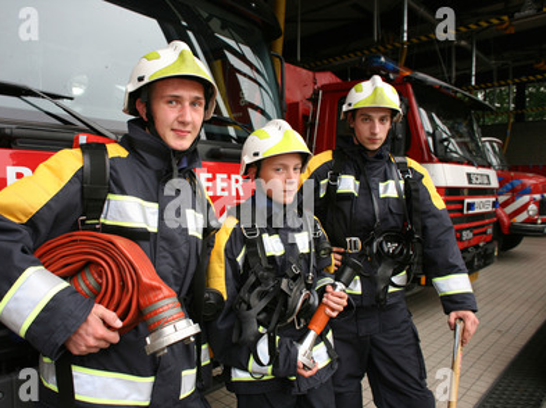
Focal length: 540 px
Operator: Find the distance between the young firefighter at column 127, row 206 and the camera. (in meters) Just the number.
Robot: 1.575
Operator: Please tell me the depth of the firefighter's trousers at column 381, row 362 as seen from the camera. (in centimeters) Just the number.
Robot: 228.7
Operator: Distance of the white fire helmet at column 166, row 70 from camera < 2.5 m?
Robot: yes
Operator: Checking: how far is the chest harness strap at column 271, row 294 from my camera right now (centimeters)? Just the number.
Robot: 181.1
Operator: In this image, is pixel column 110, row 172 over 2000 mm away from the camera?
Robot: no
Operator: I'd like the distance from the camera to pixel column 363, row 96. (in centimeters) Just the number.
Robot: 237.5
